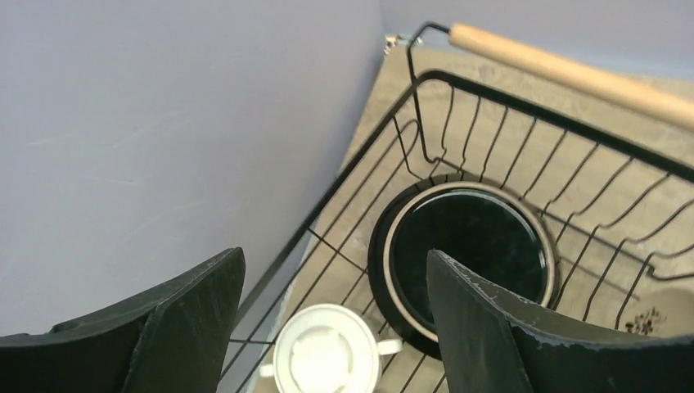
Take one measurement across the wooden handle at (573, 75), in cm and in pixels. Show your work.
Real size ≈ 1.8 cm
Opposite edges: (569, 87), (578, 63)
Size in the image = √((578 − 569)² + (87 − 63)²) = 26 px
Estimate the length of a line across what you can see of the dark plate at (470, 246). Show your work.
Real size ≈ 19.0 cm
Opposite edges: (374, 297), (536, 218)
Size in the image = √((536 − 374)² + (297 − 218)²) = 180 px
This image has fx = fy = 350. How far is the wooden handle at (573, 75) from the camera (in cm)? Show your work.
Distance = focal length × real size / size in the image = 350 × 1.8 / 26 = 24.2 cm
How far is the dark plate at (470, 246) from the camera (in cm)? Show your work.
Distance = focal length × real size / size in the image = 350 × 19.0 / 180 = 36.9 cm
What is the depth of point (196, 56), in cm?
26.1
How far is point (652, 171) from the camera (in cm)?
40.5
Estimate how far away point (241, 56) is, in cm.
30.3
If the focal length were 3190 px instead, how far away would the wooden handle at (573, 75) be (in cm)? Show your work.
Distance = focal length × real size / size in the image = 3190 × 1.8 / 26 = 220.8 cm
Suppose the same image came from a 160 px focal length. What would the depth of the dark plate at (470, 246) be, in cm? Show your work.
Distance = focal length × real size / size in the image = 160 × 19.0 / 180 = 16.9 cm
